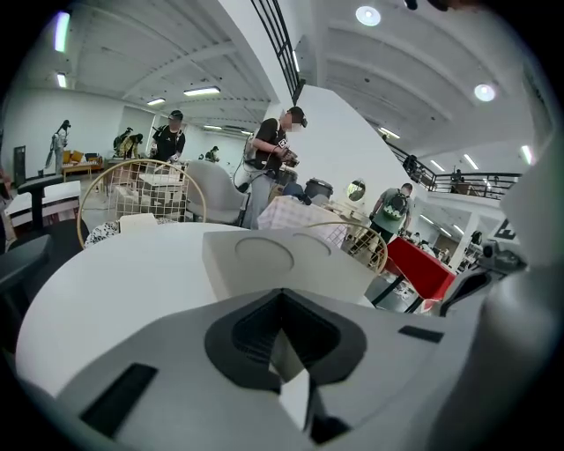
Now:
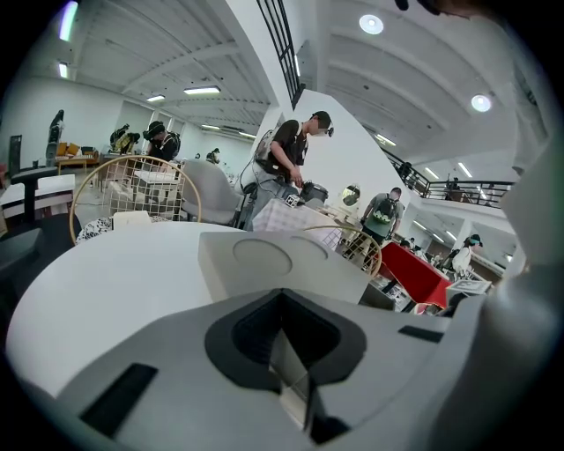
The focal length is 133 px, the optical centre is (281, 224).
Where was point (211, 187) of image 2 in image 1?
[215, 187]
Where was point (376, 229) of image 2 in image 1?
[386, 225]
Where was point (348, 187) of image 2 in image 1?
[353, 182]
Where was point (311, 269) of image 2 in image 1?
[313, 265]
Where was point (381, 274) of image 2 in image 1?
[387, 270]
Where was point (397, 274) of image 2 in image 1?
[404, 269]
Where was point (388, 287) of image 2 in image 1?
[395, 283]
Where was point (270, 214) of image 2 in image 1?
[275, 212]
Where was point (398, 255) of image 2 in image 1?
[405, 250]
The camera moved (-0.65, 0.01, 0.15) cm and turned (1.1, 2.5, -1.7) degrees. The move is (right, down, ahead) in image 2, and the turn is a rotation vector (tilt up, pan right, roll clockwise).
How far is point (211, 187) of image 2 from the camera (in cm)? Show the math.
In image 1: (215, 187)
Lens distortion: too large to triangulate
Depth ≈ 71.3 cm
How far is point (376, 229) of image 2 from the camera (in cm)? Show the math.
In image 1: (386, 225)
Lens distortion: too large to triangulate
Depth ≈ 200.7 cm
